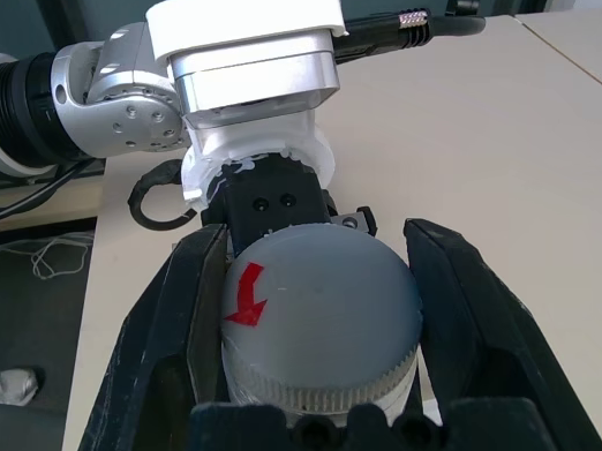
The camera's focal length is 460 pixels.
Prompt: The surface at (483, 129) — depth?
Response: Approximately 49.9 cm.

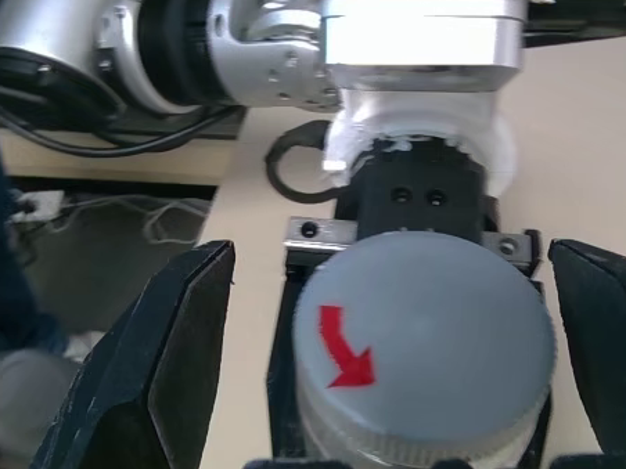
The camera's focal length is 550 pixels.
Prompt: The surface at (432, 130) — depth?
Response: Approximately 18.0 cm.

